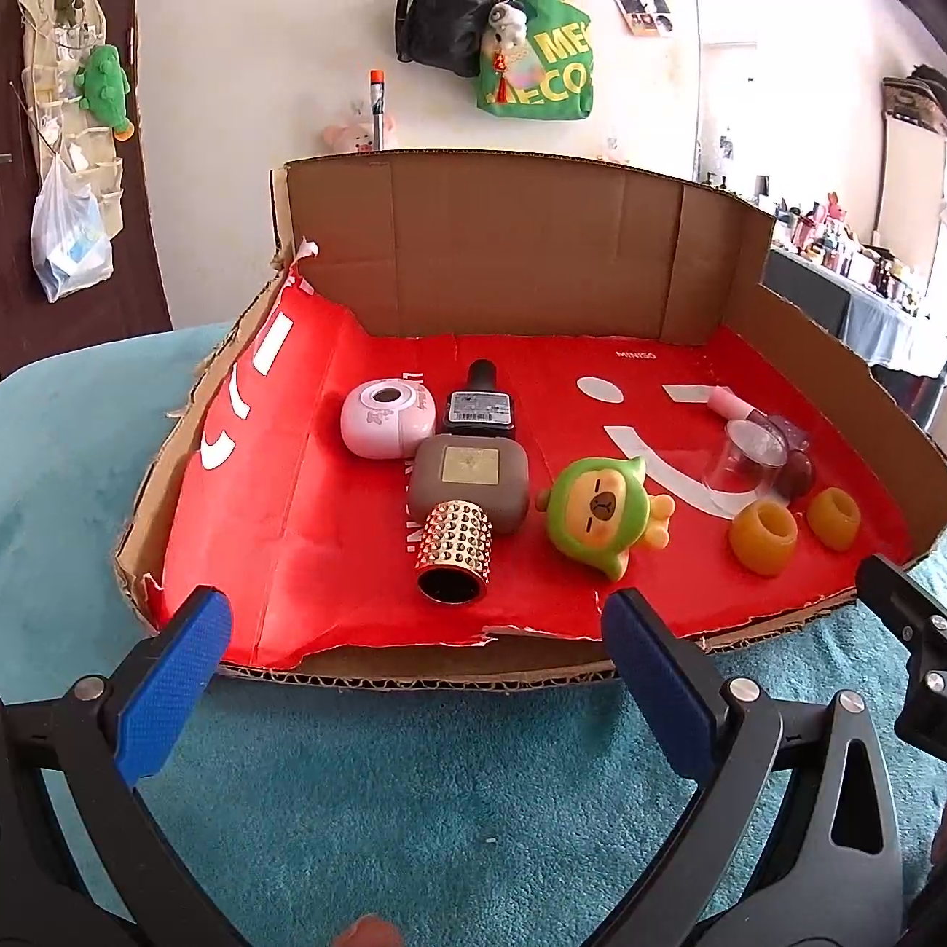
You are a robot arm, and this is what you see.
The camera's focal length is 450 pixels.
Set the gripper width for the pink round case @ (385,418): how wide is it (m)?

Roughly 0.044 m

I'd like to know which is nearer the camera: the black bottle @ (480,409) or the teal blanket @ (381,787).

The teal blanket

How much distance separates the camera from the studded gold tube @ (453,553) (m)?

Roughly 0.147 m

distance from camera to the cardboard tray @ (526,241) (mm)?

Roughly 279 mm

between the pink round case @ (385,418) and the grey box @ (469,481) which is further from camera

The pink round case

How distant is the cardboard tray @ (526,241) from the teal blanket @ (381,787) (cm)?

Roughly 31.7 cm

